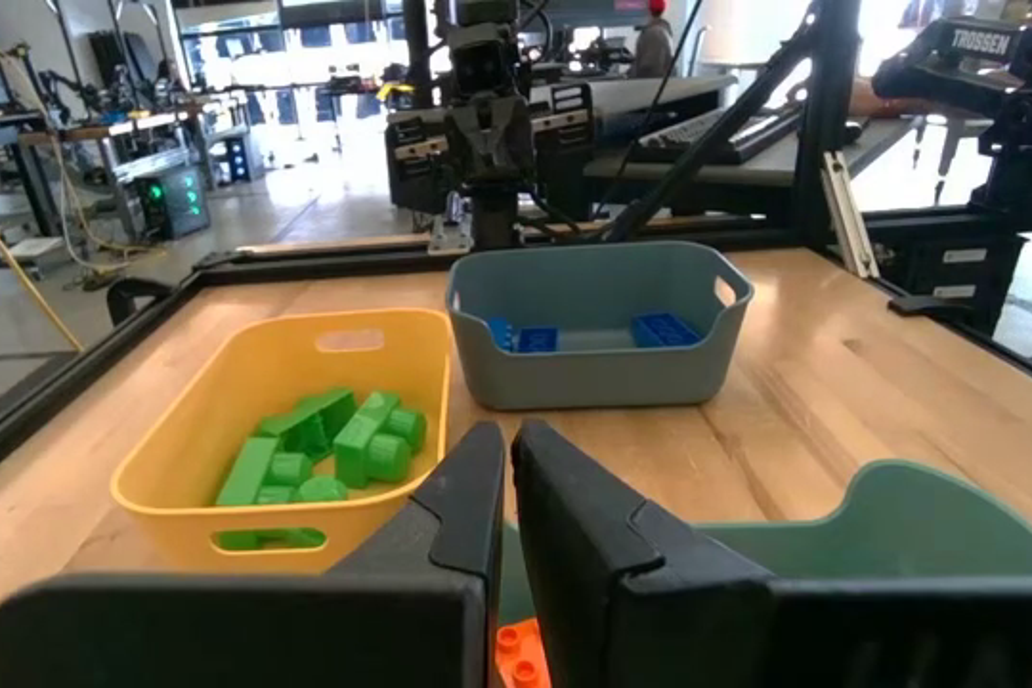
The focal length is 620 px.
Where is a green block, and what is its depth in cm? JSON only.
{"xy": [239, 490], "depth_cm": 33.3}
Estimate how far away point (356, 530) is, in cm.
24.8
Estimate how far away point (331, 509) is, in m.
0.244
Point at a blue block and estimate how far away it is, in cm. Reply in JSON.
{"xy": [660, 331], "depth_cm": 49.3}
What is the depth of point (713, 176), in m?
0.809
